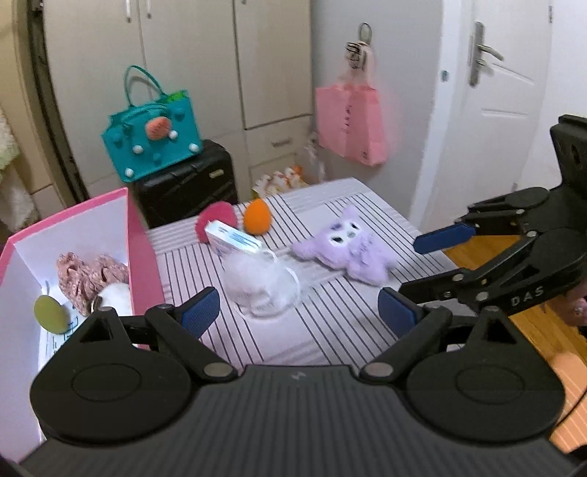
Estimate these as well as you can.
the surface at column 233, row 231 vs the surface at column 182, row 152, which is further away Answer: surface at column 182, row 152
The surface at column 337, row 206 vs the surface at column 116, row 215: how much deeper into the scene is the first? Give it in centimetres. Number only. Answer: 13.9
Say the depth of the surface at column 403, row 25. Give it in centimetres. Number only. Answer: 58.9
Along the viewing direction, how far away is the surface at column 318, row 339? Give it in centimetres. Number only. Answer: 24.8
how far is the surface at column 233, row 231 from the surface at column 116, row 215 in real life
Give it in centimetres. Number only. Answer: 14.7
